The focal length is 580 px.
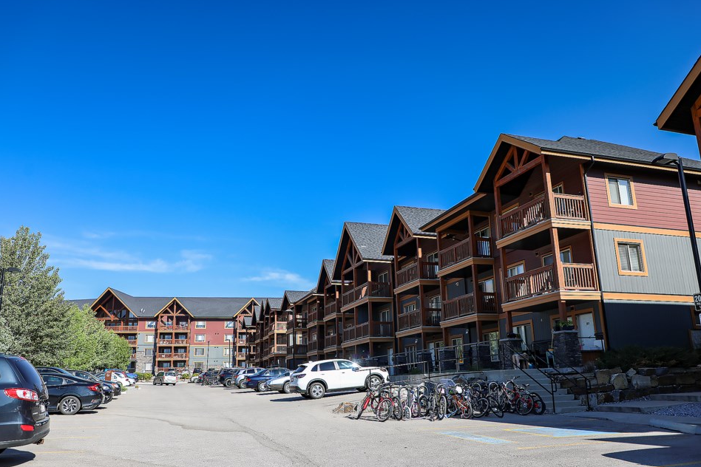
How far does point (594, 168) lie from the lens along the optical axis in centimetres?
2343

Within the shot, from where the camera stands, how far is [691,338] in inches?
887

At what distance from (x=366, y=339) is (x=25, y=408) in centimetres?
3211

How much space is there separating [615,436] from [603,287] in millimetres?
11586

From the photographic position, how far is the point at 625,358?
18.5 m

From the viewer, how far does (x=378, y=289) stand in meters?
40.9

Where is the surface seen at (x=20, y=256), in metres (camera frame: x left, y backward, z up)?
(21.18, -37.30, -1.50)

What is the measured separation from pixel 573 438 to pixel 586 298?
440 inches

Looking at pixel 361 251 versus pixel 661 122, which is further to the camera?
pixel 361 251

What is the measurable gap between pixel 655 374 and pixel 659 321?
5.37m

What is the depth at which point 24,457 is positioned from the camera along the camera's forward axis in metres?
10.1

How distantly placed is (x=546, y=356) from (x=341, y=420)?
10203mm

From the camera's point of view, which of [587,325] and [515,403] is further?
[587,325]

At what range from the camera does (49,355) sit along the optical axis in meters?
37.0

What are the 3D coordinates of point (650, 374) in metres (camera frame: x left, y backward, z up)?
(-9.25, -17.88, -4.35)

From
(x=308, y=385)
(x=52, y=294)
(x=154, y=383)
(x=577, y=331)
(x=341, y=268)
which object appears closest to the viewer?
(x=577, y=331)

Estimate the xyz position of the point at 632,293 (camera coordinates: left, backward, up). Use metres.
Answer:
(-10.84, -22.28, -2.32)

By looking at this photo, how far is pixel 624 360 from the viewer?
727 inches

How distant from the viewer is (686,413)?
1382 centimetres

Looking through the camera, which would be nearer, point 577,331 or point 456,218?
point 577,331

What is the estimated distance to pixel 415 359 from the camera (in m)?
33.8

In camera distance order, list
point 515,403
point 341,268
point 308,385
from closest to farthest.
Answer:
1. point 515,403
2. point 308,385
3. point 341,268

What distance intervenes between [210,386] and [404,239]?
2862cm
